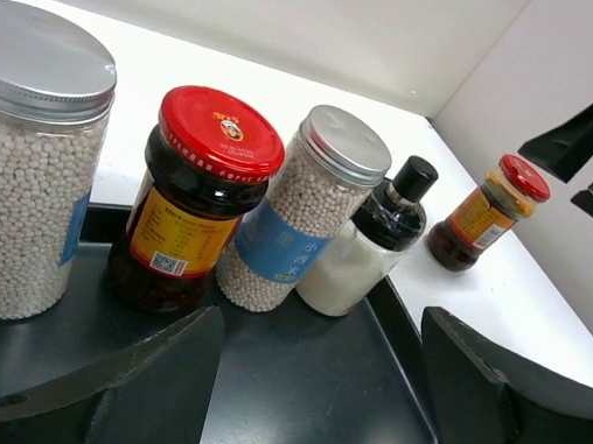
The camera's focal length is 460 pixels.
fingertip distance (the red-capped jar near (215, 152)): 0.107 metres
the silver-capped jar near (41, 72) left or right of hand: left
the silver cap near (339, 140) left/right from fingers: right by 0.007 metres
the silver-capped jar near (41, 72) distance along gripper axis: 0.075 metres
fingertip plane to the silver cap near (339, 140): 0.135 metres
